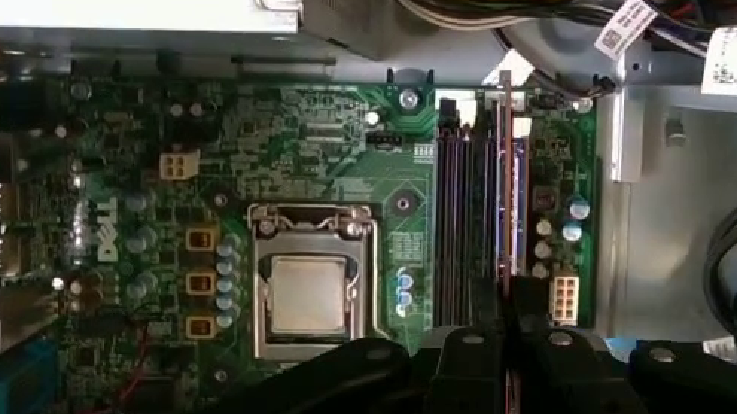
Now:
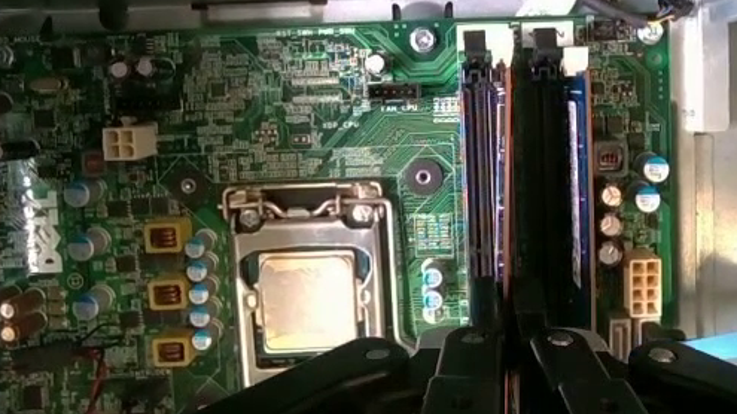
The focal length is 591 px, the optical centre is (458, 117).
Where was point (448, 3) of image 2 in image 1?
[430, 71]
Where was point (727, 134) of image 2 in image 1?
[639, 184]
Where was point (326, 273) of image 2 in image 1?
[324, 273]
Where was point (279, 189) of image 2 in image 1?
[291, 207]
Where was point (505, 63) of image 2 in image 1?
[470, 124]
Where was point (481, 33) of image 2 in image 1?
[453, 102]
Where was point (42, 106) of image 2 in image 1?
[111, 131]
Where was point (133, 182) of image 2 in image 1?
[177, 194]
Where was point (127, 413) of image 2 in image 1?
[162, 372]
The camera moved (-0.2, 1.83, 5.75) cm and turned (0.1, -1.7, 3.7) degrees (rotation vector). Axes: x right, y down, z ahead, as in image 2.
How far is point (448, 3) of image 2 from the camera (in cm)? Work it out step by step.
In image 1: (430, 71)
Lens distortion: small
Corrected for the turn = (430, 71) rotated by (-0.1, 1.7, -3.7) degrees = (445, 73)
Parallax in y = 73 - 3 = 70 px
Pixels from centre = 73 - 117 = -44 px
Depth = (focal length * move down - pixels from centre * move ahead) / parallax = (591 * 1.83 - (-44) * 5.75) / 70 = (1081.53 - (-253)) / 70 = 1334.53 / 70 = 19.1 cm
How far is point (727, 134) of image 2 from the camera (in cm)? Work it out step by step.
In image 1: (639, 184)
Lens distortion: small
Corrected for the turn = (639, 184) rotated by (-0.1, 1.7, -3.7) degrees = (662, 173)
Parallax in x = 662 - 727 = -65 px
Pixels from centre = 662 - 458 = 204 px
Depth = (focal length * move right - pixels from centre * move ahead) / parallax = (591 * (-0.2) - 204 * 5.75) / (-65) = (-118.2 - 1173) / (-65) = -1291.2 / (-65) = 19.9 cm
